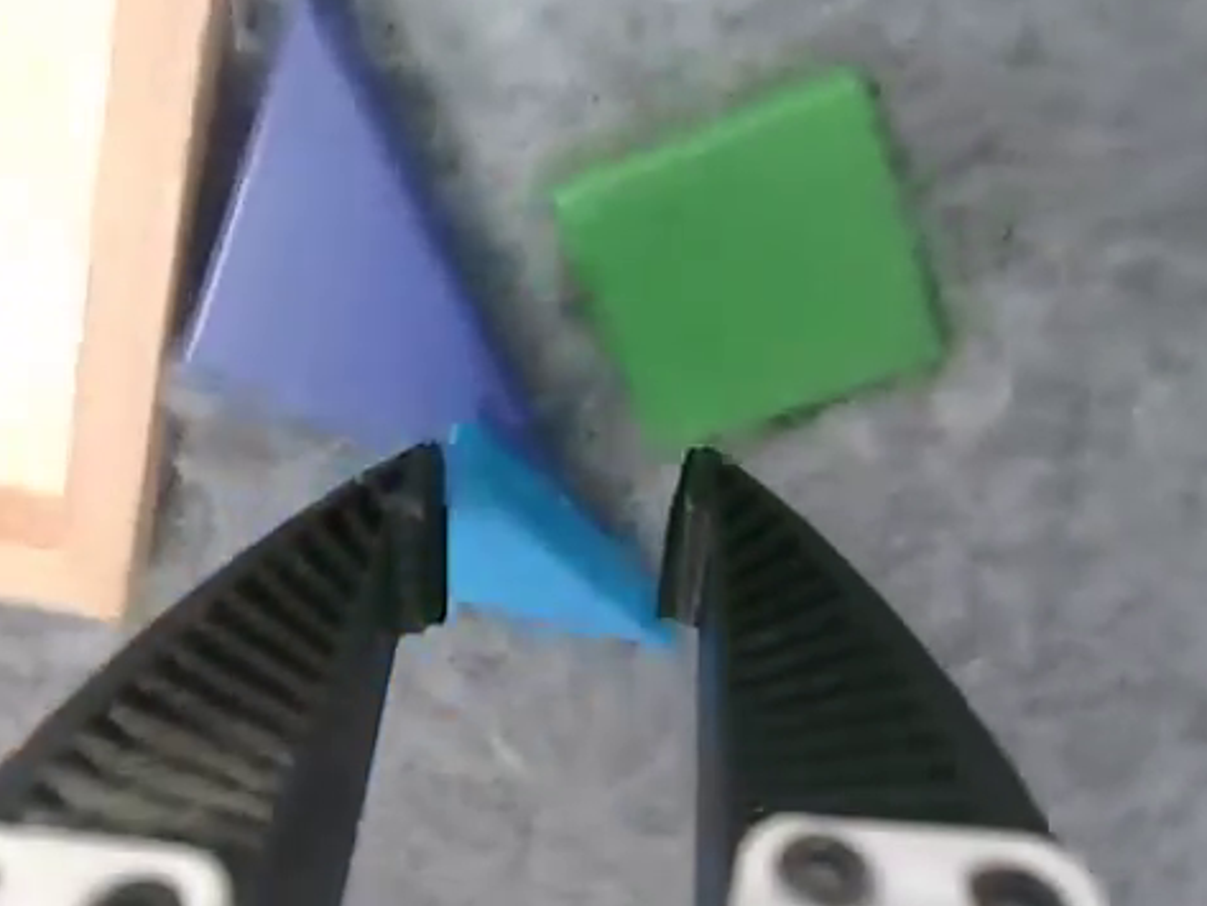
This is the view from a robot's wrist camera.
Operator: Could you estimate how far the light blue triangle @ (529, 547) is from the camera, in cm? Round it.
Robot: About 14 centimetres.
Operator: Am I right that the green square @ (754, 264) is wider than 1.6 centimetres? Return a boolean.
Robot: True
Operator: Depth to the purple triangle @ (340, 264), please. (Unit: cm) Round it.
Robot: About 13 centimetres.
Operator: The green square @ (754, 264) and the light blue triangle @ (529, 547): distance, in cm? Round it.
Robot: About 4 centimetres.
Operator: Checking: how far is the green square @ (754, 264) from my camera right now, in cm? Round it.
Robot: About 13 centimetres.
